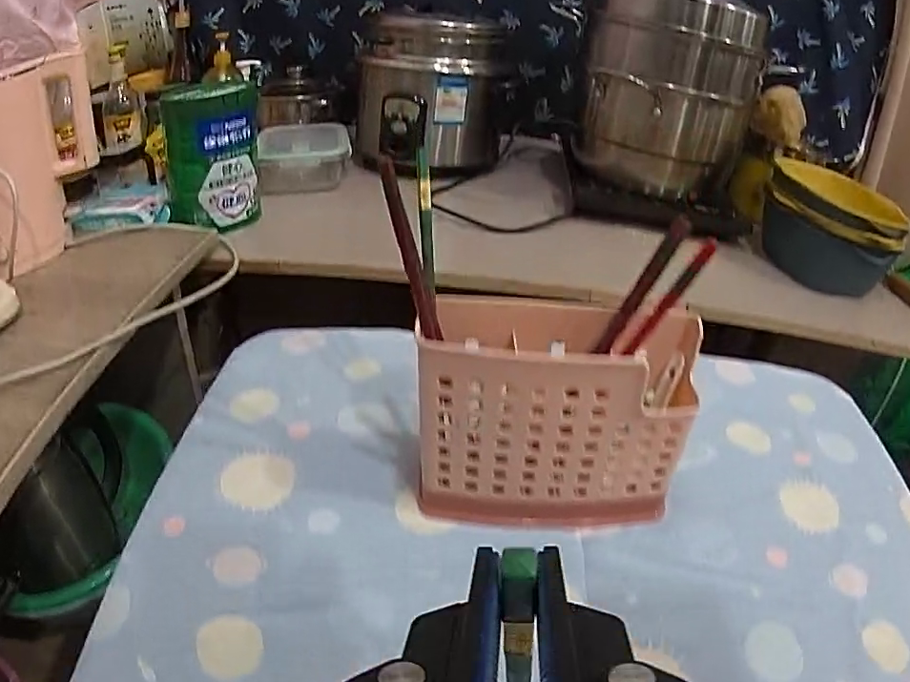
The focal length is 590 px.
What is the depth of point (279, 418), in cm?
48.2
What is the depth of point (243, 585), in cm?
35.1
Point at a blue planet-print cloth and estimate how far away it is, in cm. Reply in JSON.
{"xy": [280, 564], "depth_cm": 37.0}
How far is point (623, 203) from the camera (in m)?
0.797
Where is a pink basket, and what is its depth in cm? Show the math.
Location: (529, 434)
Edge pixels: (420, 406), (693, 421)
Apparent size = √((693 - 420)² + (421 - 406)²) = 273 px
Actual size ≈ 18.0 cm
Depth = focal length · actual size / apparent size = 590 · 18.0 / 273 = 38.9 cm
